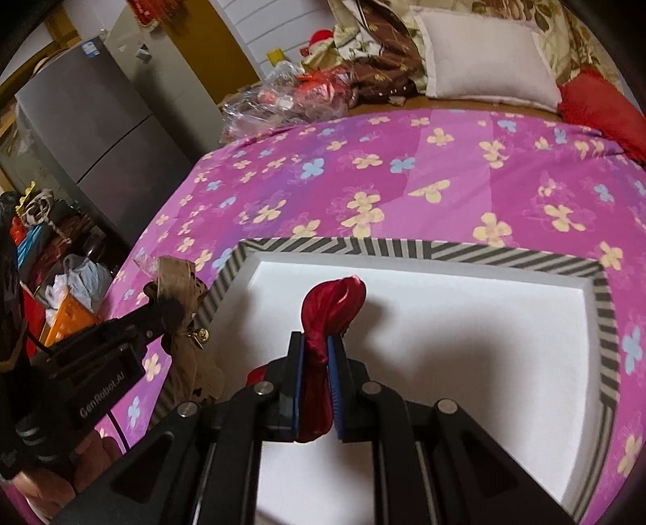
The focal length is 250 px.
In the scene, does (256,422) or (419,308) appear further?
(419,308)

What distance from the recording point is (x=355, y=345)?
0.172 metres

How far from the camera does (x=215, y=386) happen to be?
168mm

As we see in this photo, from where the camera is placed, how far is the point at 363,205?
263 millimetres

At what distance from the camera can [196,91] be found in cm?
99.2

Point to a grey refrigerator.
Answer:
[93, 133]

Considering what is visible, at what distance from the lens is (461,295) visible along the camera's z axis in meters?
0.157

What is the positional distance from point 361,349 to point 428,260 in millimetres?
82

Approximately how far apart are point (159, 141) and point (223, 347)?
1273 millimetres

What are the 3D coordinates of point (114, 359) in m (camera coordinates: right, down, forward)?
(-0.093, 0.039, 0.084)

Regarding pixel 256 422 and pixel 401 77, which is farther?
pixel 401 77

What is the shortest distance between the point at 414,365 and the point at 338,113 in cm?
59.6

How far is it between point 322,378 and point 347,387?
2.9 centimetres

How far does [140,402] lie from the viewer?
23.0 centimetres

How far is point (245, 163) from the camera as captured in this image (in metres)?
0.508

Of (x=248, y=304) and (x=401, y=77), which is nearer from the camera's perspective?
(x=248, y=304)

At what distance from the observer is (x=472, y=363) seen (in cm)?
12.9

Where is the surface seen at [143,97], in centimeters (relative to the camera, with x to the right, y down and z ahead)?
(-111.9, -118.8, 102.5)
